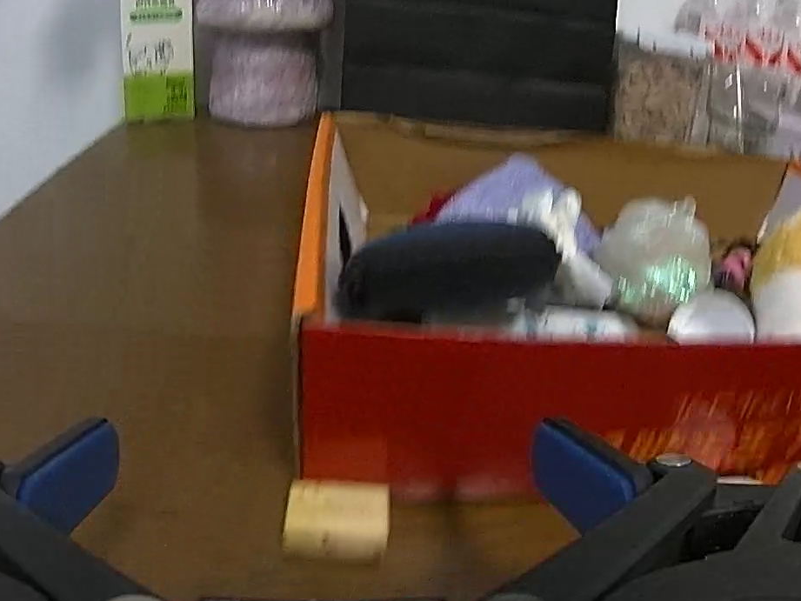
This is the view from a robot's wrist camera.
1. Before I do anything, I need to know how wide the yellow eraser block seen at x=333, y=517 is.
Something like 1.2 inches.
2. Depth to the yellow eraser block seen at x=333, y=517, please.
It's about 7.4 inches away.
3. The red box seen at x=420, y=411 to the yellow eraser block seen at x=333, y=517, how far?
It comes to 1.7 inches.
